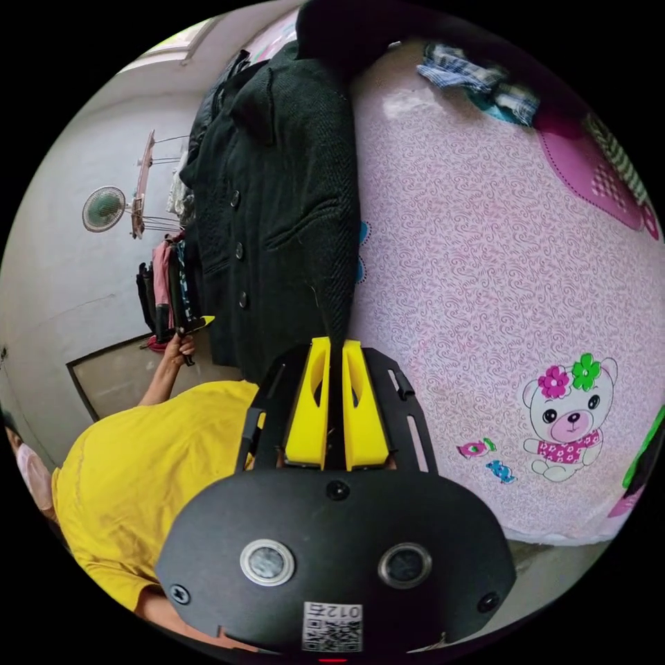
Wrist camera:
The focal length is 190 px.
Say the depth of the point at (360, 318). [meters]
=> 0.229 m
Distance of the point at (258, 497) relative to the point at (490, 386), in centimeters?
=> 19.5 cm
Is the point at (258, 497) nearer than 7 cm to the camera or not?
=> yep
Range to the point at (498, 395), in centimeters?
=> 13.8 cm
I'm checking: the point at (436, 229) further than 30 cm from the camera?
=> nope
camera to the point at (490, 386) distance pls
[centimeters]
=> 14.3 cm
